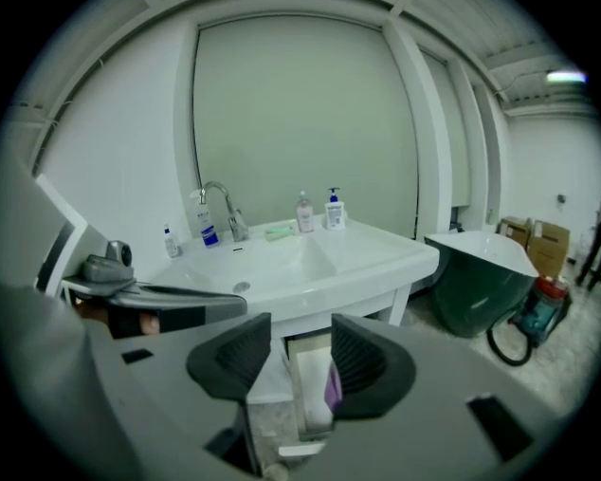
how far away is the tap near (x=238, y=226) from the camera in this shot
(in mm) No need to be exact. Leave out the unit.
543
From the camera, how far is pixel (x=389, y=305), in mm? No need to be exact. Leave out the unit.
294
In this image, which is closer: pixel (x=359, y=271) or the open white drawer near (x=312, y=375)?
pixel (x=359, y=271)
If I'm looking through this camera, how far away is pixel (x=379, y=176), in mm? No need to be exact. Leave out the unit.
866
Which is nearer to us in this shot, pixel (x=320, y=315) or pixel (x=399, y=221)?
pixel (x=320, y=315)
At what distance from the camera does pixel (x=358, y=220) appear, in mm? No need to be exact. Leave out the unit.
942
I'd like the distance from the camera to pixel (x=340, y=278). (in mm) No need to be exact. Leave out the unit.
218
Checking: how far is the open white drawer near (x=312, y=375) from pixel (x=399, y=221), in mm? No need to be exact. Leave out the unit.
1169
